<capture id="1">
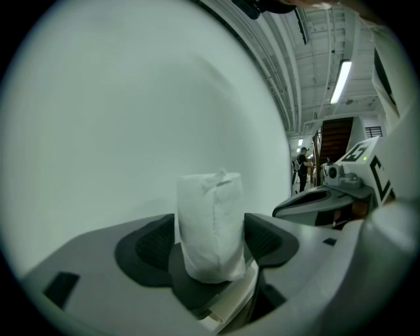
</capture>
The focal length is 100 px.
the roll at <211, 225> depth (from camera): 2.5 in.
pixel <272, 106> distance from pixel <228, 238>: 63.5 in.
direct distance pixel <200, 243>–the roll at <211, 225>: 0.8 in.
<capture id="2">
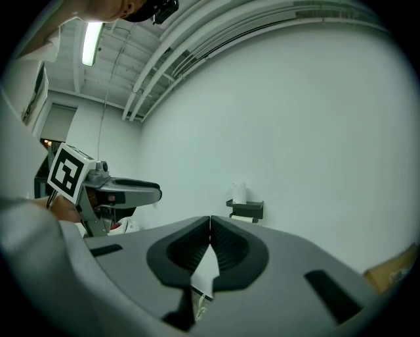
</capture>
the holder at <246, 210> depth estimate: 16.6 in.
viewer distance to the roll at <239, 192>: 17.3 in.
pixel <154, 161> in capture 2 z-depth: 47.1 in.
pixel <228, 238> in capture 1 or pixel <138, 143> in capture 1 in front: Pixel <228, 238> in capture 1.
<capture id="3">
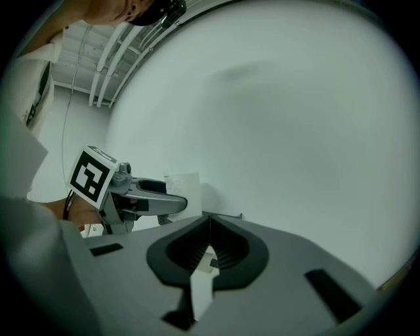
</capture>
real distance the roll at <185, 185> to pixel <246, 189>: 4.8 in.
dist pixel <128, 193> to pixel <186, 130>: 8.7 in.
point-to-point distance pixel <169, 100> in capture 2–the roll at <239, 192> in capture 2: 59.5 in.
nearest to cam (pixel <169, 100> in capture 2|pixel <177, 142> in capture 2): Pixel <177, 142> in capture 2.
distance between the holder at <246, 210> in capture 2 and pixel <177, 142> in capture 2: 31.9 in.
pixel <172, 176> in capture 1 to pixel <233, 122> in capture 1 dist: 9.1 in.
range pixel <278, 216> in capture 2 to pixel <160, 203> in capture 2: 42.9 in.
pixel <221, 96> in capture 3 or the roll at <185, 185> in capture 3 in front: The roll at <185, 185> in capture 3.
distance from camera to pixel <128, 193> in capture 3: 4.8 in.
